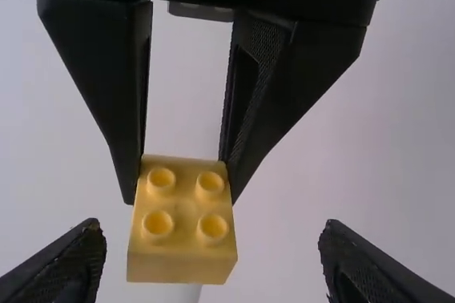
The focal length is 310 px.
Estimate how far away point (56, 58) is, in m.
0.433
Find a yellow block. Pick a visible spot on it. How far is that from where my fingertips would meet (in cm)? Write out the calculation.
Where the fingertips would meet: pixel (210, 236), depth ~ 9.5 cm
Yellow block: pixel (182, 219), depth ~ 9.2 cm
Forward = object depth - fingertip depth = 9.2 - 9.5 = -0.3 cm
Right of the fingertips ~ -0.8 cm
Down from the fingertips ~ -0.6 cm
Total distance = sqrt(forward**2 + right**2 + down**2) = sqrt((-0.3)**2 + (-0.8)**2 + (-0.6)**2) = 1.0 cm
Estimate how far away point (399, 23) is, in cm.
24.7
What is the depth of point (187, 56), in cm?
45.7
